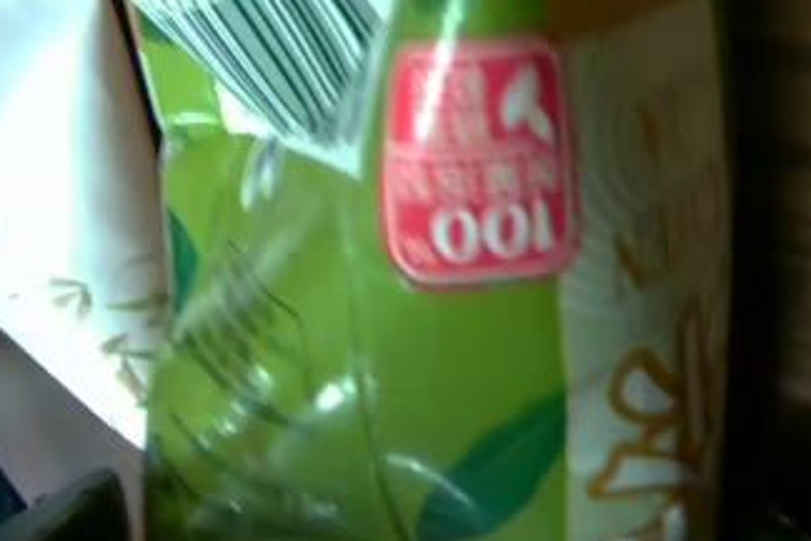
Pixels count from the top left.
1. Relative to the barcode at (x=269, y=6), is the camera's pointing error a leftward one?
no
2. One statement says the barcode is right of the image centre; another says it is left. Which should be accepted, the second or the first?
the second
